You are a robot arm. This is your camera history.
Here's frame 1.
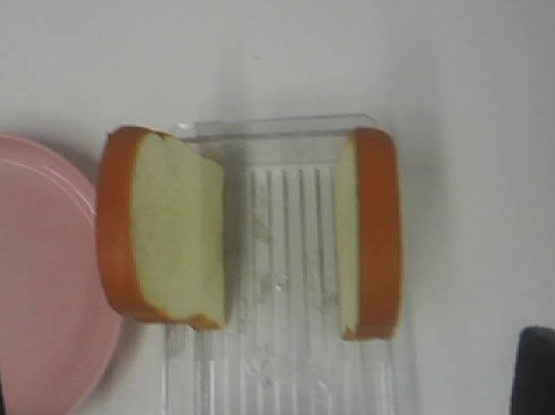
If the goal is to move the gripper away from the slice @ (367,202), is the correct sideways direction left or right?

left

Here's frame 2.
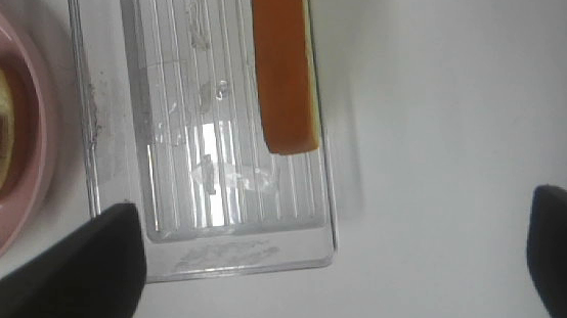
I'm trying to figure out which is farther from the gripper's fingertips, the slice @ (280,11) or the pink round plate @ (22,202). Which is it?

pink round plate

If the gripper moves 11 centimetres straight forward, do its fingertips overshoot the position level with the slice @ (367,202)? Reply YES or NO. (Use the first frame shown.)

NO

